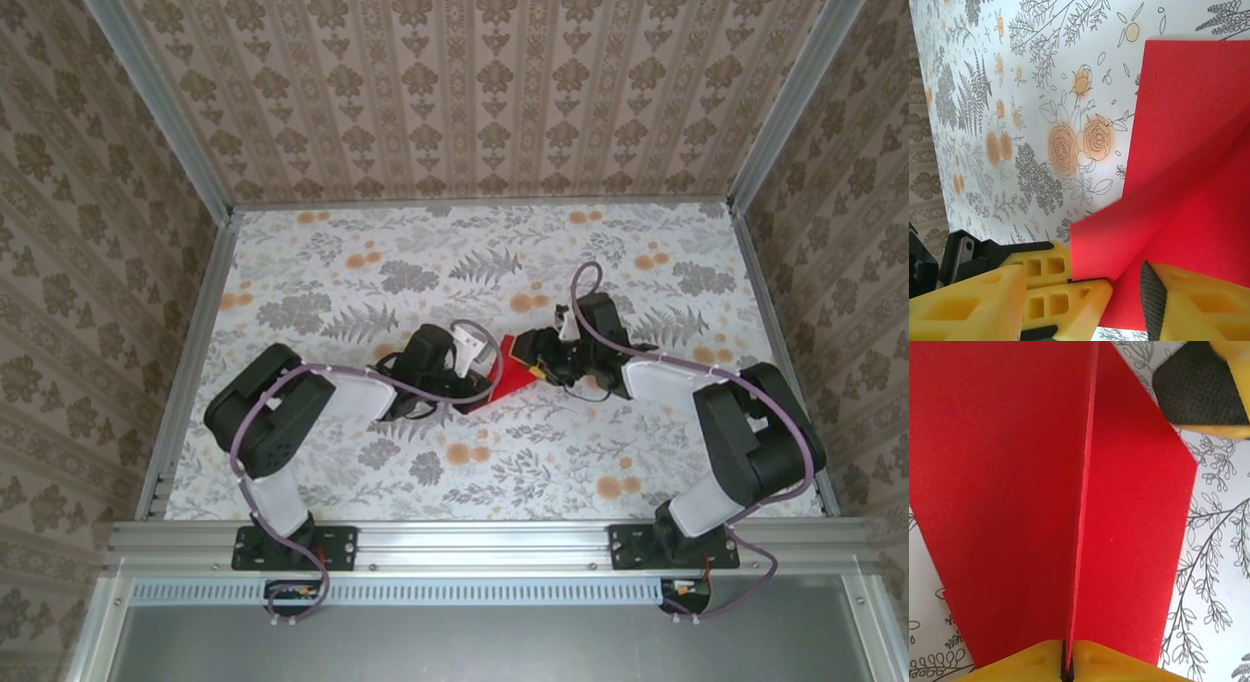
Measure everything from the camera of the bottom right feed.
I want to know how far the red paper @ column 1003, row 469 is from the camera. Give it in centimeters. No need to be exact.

approximately 12 centimeters

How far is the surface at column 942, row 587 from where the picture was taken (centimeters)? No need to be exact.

approximately 10 centimeters

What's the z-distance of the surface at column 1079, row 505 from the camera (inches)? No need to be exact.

approximately 5 inches

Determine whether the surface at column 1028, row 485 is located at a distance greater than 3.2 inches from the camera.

yes

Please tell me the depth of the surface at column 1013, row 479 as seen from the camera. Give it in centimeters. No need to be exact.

approximately 12 centimeters

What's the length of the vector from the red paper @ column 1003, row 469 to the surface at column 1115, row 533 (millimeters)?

approximately 48 millimeters

